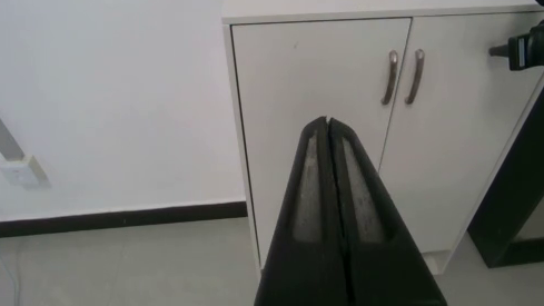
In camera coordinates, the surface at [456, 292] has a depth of 96.1 cm.
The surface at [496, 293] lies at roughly 95.6 cm from the camera.
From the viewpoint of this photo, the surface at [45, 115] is 86.4 cm away.
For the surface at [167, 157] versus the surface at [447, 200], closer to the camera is the surface at [447, 200].
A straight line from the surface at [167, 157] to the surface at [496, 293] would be 95.8 cm long.
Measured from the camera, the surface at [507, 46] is 46.0 cm away.
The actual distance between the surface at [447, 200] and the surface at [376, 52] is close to 42.1 cm.
